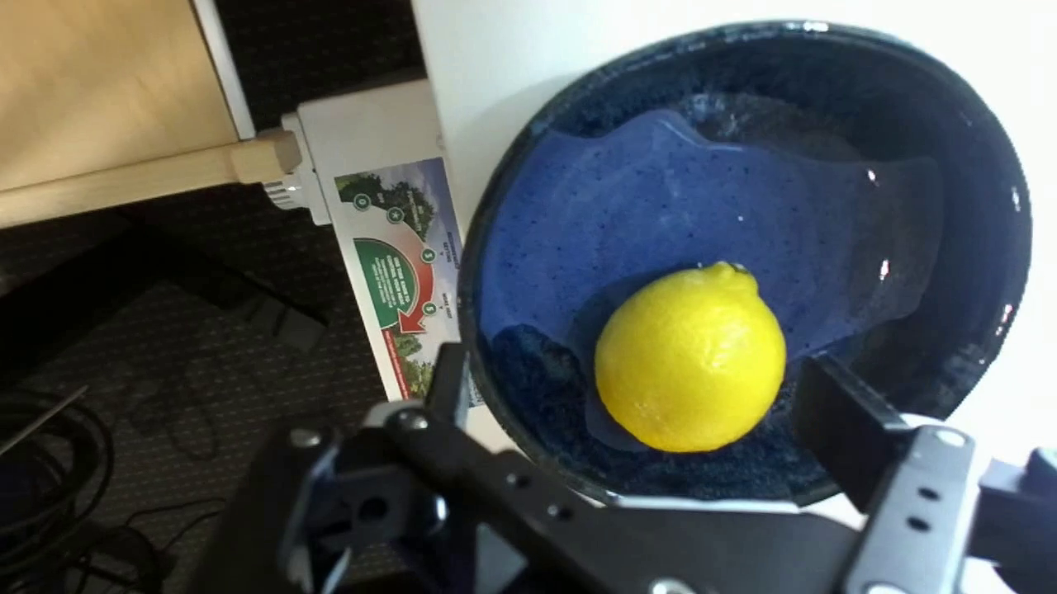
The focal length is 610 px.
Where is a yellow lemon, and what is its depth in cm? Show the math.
Location: (693, 360)
Edge pixels: (606, 409), (775, 317)
Size in pixels = sqrt((775 - 606)^2 + (409 - 317)^2) = 192 px
True size ≈ 7.7 cm
Distance from the camera = focal length * true size / size in pixels = 610 * 7.7 / 192 = 24.5 cm
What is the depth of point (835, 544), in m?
0.089
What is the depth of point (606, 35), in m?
0.226
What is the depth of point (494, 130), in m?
0.240
